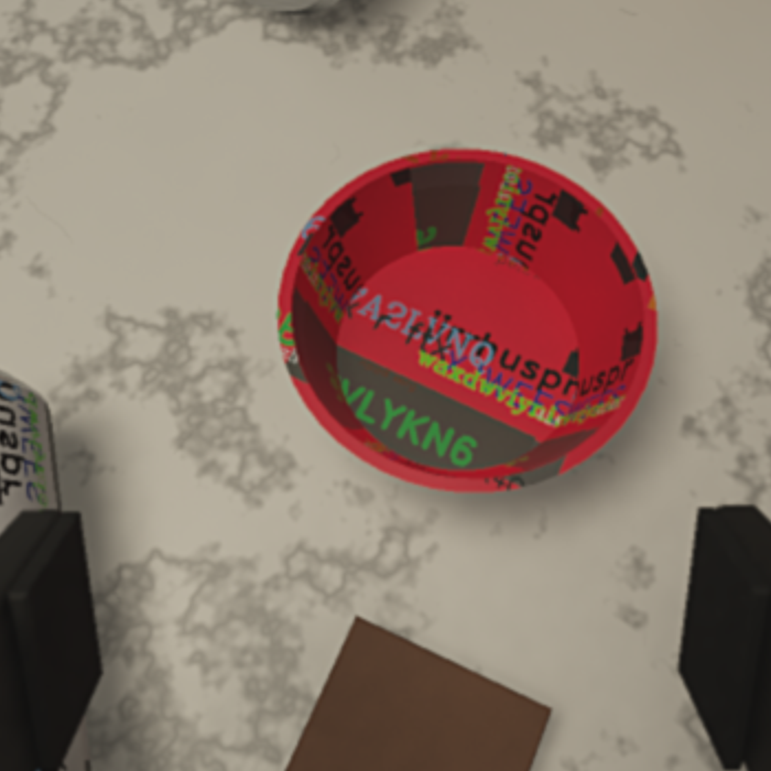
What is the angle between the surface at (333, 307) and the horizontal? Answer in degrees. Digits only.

70

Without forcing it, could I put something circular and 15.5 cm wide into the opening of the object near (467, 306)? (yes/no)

no

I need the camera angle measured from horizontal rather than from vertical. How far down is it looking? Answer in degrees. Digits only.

69

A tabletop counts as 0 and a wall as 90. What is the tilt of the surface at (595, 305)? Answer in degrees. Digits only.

71

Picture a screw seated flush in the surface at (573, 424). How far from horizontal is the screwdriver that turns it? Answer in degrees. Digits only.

20

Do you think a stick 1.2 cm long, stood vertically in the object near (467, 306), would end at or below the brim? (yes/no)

yes

